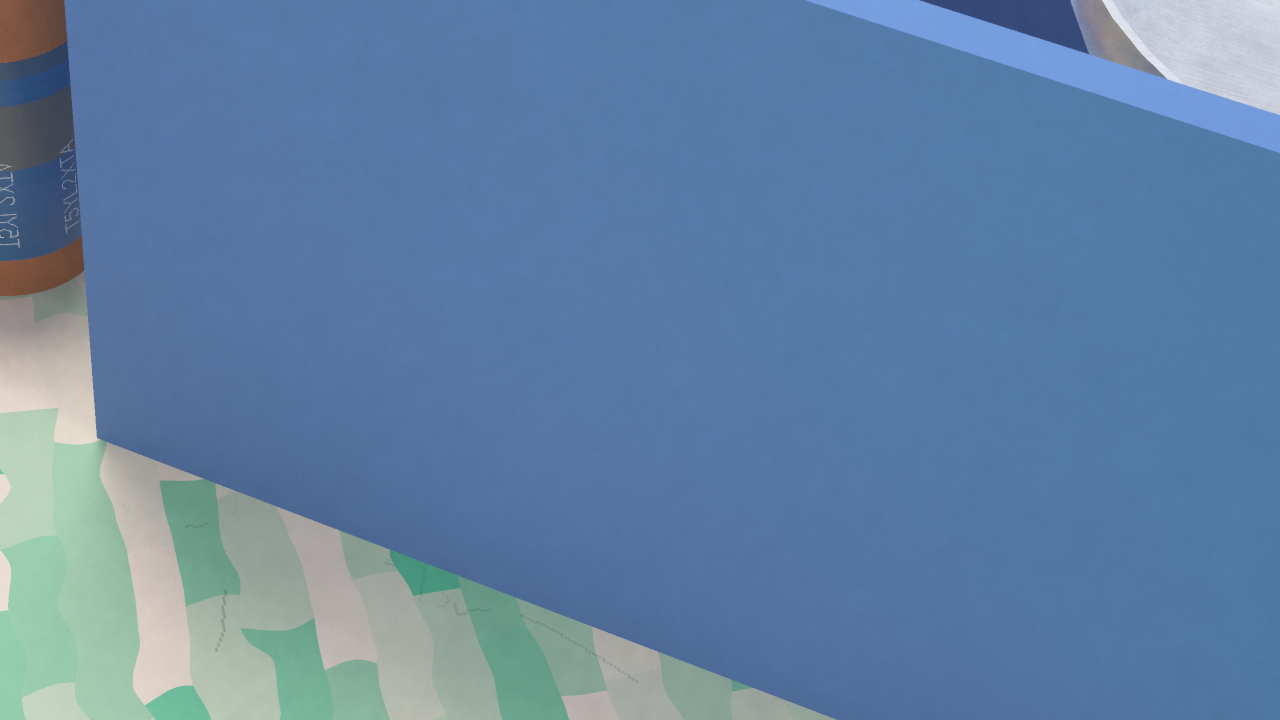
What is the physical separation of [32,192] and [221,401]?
10.2cm

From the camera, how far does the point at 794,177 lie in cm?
43.1

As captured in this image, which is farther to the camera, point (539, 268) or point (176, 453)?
point (176, 453)

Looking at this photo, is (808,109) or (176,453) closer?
(808,109)

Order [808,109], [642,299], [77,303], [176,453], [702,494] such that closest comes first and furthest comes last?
1. [808,109]
2. [642,299]
3. [702,494]
4. [176,453]
5. [77,303]

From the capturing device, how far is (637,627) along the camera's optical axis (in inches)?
21.59

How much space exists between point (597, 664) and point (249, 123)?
0.180 meters

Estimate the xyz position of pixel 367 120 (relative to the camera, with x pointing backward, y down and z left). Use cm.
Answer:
(-46.3, -5.7, 6.5)

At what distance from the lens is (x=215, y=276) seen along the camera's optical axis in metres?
0.516

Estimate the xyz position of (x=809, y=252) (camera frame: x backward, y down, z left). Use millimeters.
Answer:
(-442, -25, -39)

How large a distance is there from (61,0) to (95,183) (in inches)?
3.06

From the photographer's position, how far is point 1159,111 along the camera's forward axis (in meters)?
0.390

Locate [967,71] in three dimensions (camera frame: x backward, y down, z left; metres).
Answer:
(-0.399, -0.059, -0.067)

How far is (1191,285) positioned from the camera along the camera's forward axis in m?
0.413

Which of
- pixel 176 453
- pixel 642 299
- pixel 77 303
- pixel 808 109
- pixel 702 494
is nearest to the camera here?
pixel 808 109

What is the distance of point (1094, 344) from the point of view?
431mm

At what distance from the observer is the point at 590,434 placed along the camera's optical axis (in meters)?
0.505

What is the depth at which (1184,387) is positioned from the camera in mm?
430

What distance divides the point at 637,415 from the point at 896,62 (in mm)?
131

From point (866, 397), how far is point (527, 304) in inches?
3.45

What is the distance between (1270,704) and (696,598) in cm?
15.1

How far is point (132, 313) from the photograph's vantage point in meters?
0.538
